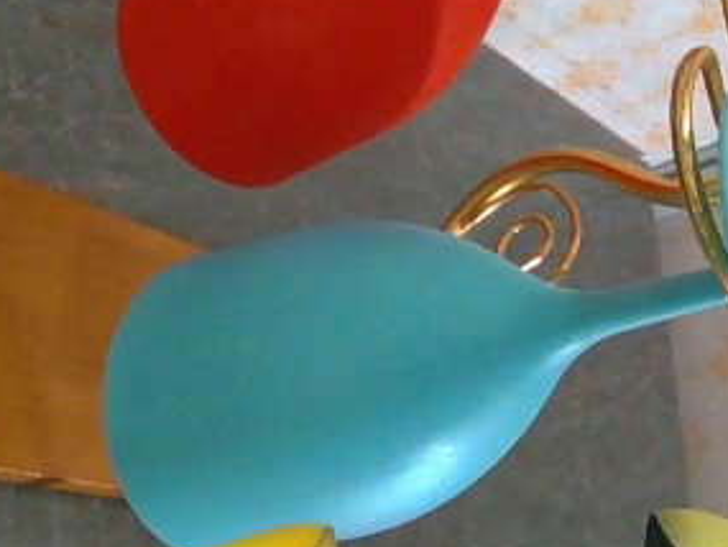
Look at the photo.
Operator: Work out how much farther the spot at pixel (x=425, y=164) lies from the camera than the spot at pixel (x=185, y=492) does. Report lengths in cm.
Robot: about 45.2 cm
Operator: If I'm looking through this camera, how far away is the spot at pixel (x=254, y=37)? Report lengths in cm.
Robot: about 27.0 cm
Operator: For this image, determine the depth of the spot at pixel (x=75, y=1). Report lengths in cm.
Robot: about 51.5 cm
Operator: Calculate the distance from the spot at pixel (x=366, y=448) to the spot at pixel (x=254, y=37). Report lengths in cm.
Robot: about 11.5 cm
